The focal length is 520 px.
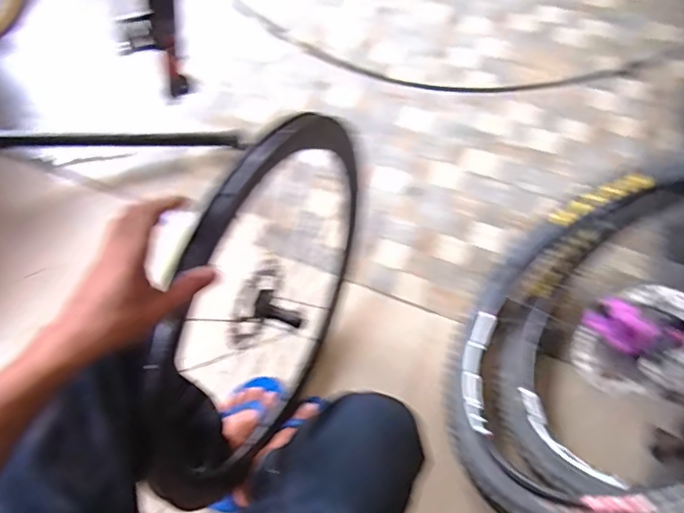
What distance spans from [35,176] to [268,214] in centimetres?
57.6

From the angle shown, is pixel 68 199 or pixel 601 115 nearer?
pixel 68 199

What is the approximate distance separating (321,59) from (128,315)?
1.203m

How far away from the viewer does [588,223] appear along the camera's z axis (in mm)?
1091

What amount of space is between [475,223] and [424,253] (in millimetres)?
145

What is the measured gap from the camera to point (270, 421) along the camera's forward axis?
3.201 feet

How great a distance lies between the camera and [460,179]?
1.327 m

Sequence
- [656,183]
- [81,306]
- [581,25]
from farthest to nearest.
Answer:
[581,25]
[656,183]
[81,306]

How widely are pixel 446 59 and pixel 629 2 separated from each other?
0.580m

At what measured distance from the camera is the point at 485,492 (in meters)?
0.829

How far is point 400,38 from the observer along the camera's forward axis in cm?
148.7

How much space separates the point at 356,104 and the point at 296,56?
24.5 centimetres

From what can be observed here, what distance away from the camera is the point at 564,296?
3.707 ft

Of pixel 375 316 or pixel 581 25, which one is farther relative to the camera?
pixel 581 25

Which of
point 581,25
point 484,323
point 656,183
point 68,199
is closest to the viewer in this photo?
point 656,183

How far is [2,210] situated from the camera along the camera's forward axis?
1185mm

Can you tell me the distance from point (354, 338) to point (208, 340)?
1.631ft

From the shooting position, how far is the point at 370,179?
1259mm

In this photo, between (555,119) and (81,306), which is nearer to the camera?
(81,306)

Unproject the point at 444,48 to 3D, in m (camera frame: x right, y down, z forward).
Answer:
(0.290, -0.595, 1.531)

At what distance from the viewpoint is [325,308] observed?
1.064m

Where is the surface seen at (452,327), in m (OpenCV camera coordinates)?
(0.236, 0.153, 1.143)

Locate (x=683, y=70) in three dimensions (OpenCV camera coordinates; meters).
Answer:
(0.919, -0.503, 1.506)
